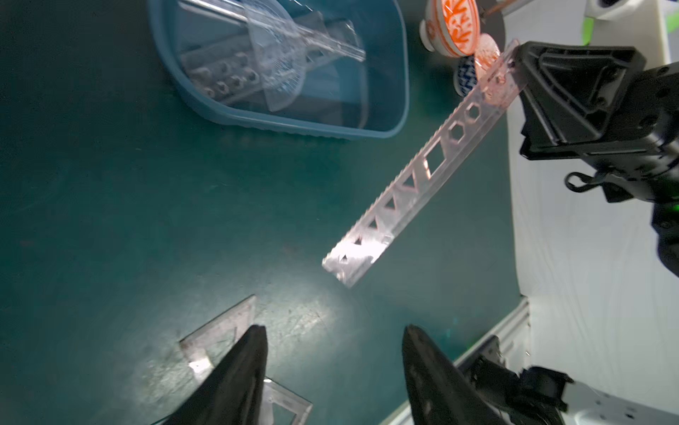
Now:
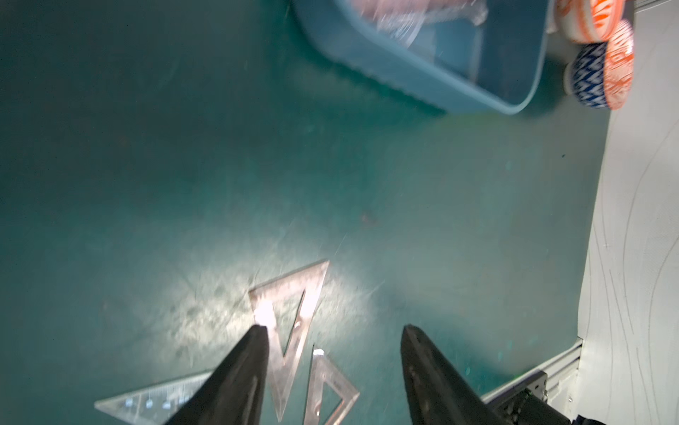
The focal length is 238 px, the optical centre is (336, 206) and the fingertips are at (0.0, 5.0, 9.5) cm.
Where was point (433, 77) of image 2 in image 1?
[309, 128]
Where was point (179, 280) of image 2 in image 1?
[103, 352]
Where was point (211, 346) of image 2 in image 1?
[149, 401]
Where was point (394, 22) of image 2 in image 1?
[278, 77]
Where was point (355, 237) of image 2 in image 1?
[278, 268]
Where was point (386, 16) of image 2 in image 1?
[267, 75]
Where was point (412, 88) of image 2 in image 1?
[304, 132]
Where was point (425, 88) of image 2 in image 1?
[313, 132]
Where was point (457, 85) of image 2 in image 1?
[332, 130]
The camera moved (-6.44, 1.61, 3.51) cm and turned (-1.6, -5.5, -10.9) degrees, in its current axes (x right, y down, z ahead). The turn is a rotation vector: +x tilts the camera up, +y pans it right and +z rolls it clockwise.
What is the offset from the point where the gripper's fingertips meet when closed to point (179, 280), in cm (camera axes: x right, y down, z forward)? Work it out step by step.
Match in image 1: (103, 352)
Lens distortion: small
Without the rotation = (103, 352) rotated by (1.6, 5.5, 10.9) degrees = (127, 291)
Shift in x = 127 - 179 = -52 px
Pixels from centre = 127 - 336 = -209 px
Depth = (focal length * move right - pixels from centre * move ahead) / shift = (238 * (-6.44) - (-209) * 3.51) / (-52) = (-1532.72 - (-733.59)) / (-52) = -799.13 / (-52) = 15.4 cm
Right of the camera: about -10.2 cm
Down from the camera: about 4.5 cm
Offset = (right, down, depth) - fingertips = (-10.2, 4.5, 15.4) - (0.0, 5.0, 9.5) = (-10.2, -0.5, 5.9) cm
Between the fingers? no
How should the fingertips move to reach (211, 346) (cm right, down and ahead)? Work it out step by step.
Match in image 1: (149, 401)
Lens distortion: small
Without the rotation = (149, 401) rotated by (1.6, 5.5, 10.9) degrees = (157, 344)
Shift in x = 157 - 211 = -54 px
Pixels from centre = 157 - 336 = -179 px
Depth = (focal length * move right - pixels from centre * move ahead) / shift = (238 * (-6.44) - (-179) * 3.51) / (-54) = (-1532.72 - (-628.29)) / (-54) = -904.43 / (-54) = 16.7 cm
Right of the camera: about -8.8 cm
Down from the camera: about 9.2 cm
Offset = (right, down, depth) - fingertips = (-8.8, 9.2, 16.7) - (0.0, 5.0, 9.5) = (-8.8, 4.2, 7.2) cm
Between the fingers? no
